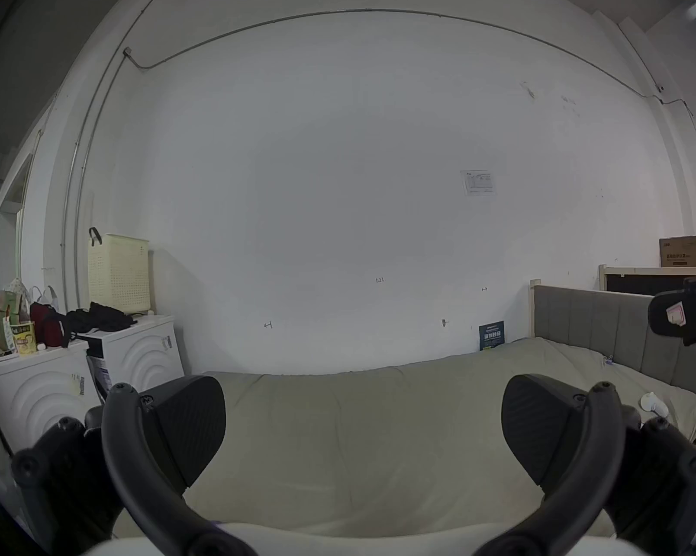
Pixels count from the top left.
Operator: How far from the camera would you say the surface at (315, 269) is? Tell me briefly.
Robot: Estimated at 1.31 m.
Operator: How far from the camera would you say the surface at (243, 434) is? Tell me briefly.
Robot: Estimated at 0.70 m.
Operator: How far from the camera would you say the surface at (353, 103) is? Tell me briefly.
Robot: Estimated at 1.27 m.
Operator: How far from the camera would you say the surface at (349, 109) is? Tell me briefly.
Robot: Estimated at 1.27 m.
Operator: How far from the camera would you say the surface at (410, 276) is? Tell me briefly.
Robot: Estimated at 1.29 m.
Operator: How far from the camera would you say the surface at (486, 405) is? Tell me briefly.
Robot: Estimated at 0.71 m.
